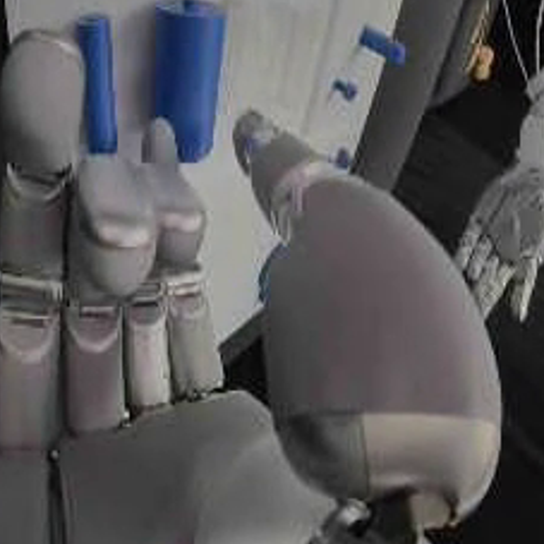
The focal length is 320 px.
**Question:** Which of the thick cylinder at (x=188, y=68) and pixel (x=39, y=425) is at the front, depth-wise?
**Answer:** pixel (x=39, y=425)

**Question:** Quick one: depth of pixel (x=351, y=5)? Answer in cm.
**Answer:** 23

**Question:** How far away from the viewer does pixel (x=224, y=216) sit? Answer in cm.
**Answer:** 25

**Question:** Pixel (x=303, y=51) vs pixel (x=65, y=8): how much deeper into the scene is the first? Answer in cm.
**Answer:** 13

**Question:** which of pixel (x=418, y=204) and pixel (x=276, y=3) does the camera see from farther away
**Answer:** pixel (x=418, y=204)

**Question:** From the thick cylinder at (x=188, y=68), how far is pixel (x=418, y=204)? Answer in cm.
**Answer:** 165

